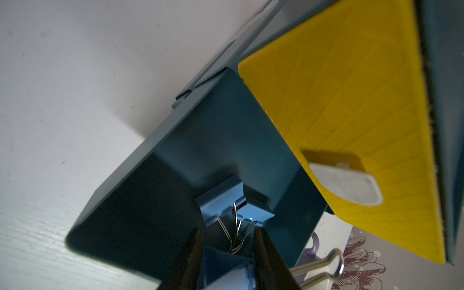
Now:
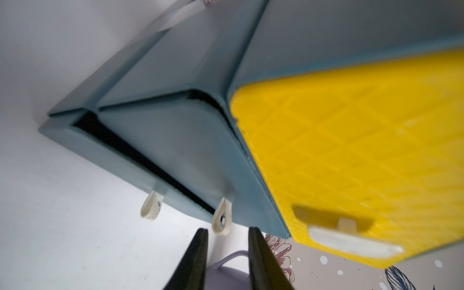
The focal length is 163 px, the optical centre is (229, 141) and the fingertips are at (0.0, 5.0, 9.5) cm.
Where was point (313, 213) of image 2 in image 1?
[317, 156]
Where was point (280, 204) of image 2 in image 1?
[292, 149]
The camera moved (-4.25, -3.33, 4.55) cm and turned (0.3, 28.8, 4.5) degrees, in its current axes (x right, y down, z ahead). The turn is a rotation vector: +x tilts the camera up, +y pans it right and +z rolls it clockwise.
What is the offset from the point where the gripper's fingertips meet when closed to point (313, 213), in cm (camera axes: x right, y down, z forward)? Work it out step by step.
Match in image 1: (317, 156)
Lens distortion: small
Without the rotation = (317, 156) rotated by (-0.3, -28.8, -4.5) degrees = (229, 152)
Disparity in x = 229 - 313 = -84 px
Pixels from centre = 229 - 229 = 0 px
Depth = (focal length * move right - pixels from centre * move ahead) / disparity = (163 * (-4.25) - 0 * 4.55) / (-84) = (-692.75 - 0) / (-84) = -692.75 / (-84) = 8.2 cm
Right of the camera ~ 4.3 cm
Down from the camera ~ 3.4 cm
Offset = (right, down, depth) - fingertips = (4.3, 3.4, 8.2) - (0.0, 5.0, 9.5) = (4.3, -1.6, -1.3) cm
If I closed now, would that point be between the fingertips? no
